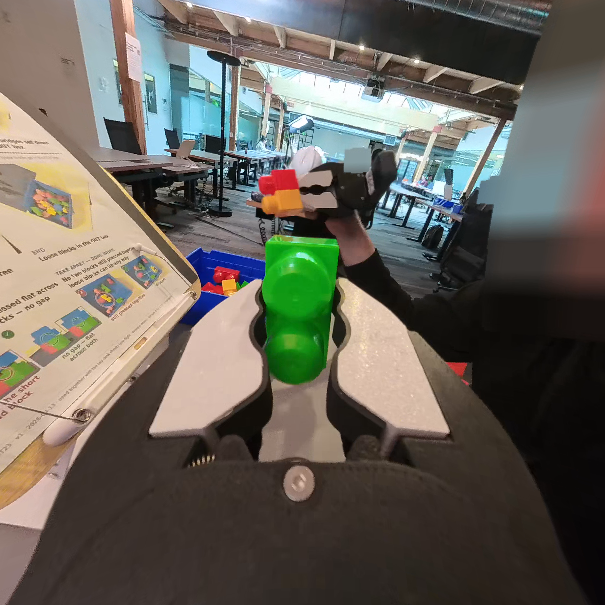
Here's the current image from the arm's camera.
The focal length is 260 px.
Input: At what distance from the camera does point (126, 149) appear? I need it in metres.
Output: Roughly 3.202 metres from the viewpoint.
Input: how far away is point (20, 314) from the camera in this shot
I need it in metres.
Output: 0.199 metres or so.
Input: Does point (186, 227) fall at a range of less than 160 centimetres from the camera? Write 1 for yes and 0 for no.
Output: 0
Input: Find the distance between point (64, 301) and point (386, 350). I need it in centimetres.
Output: My estimate is 28.1 centimetres.
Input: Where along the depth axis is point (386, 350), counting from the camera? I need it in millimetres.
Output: I'd say 84 millimetres.
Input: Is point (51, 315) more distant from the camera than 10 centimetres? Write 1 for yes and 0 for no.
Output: 1
